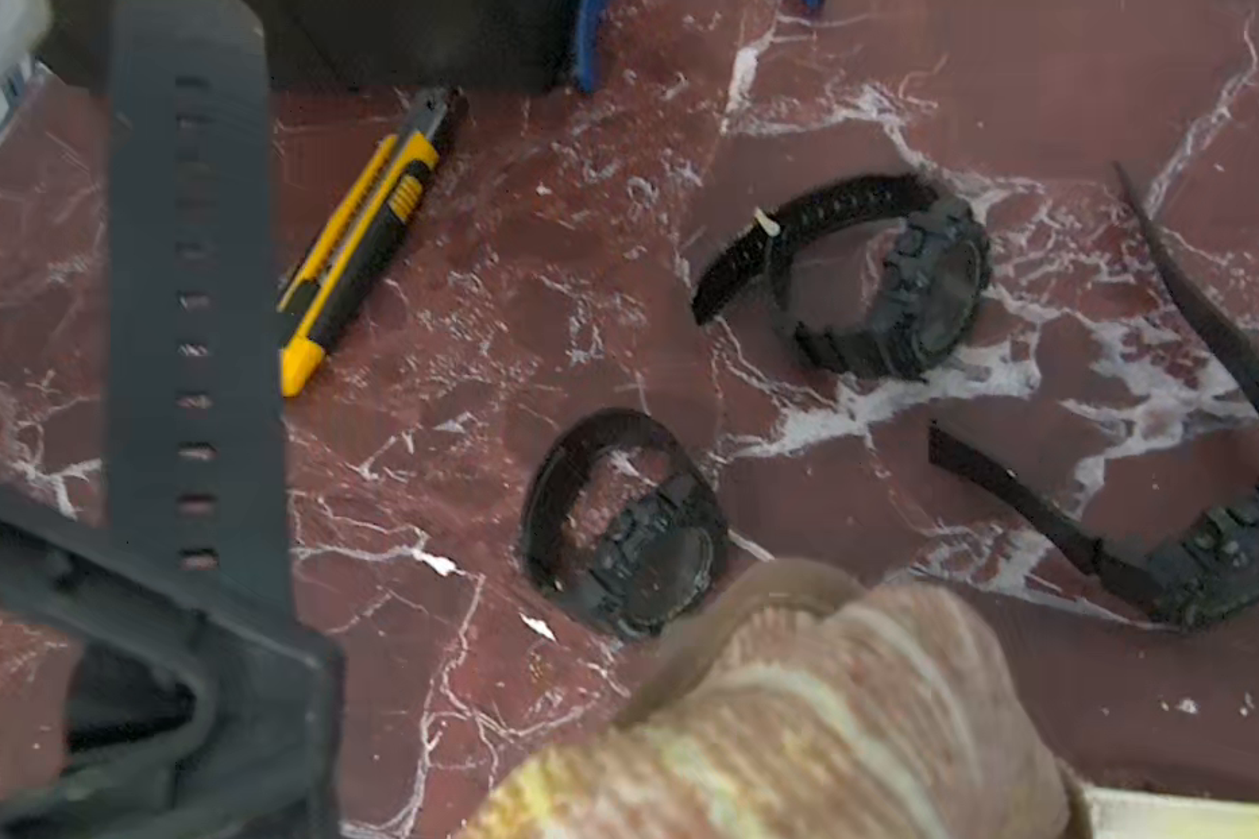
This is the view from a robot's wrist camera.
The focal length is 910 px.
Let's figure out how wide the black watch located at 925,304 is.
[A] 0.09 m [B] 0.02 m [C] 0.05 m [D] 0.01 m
A
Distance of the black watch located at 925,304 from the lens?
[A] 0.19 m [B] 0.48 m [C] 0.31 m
C
